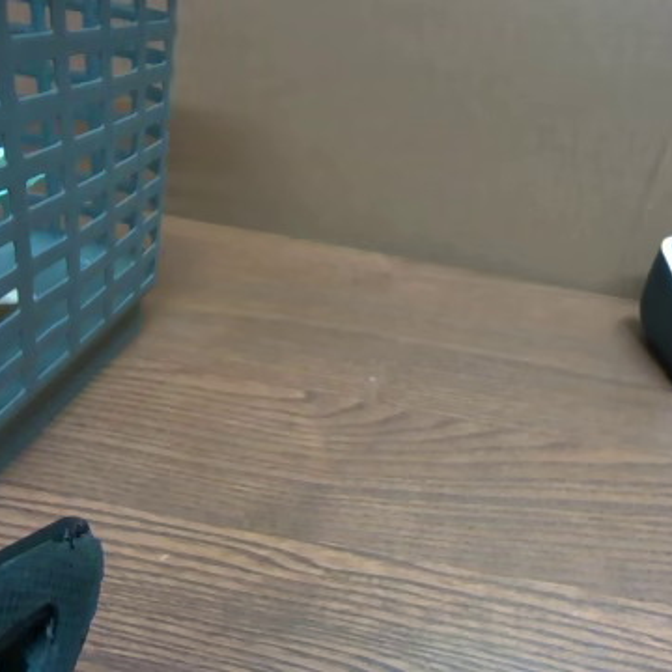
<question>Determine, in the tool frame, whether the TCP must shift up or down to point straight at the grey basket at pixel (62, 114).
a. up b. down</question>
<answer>a. up</answer>
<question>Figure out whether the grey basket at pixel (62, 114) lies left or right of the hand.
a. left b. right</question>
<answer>a. left</answer>
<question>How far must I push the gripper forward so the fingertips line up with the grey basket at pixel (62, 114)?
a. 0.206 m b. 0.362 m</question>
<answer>a. 0.206 m</answer>
